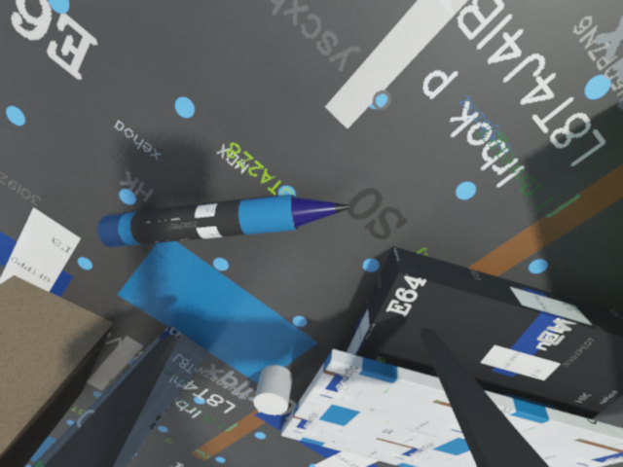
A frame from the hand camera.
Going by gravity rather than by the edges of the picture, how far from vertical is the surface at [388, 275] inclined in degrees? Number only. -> 0
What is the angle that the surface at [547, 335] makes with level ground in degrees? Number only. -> 0
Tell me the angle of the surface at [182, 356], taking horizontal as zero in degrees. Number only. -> 90
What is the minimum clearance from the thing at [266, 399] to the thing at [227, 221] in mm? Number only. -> 107
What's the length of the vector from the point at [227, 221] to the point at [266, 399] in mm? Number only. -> 124
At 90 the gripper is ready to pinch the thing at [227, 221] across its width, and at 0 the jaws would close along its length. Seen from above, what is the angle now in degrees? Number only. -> 7
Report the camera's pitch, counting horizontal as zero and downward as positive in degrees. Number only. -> 60
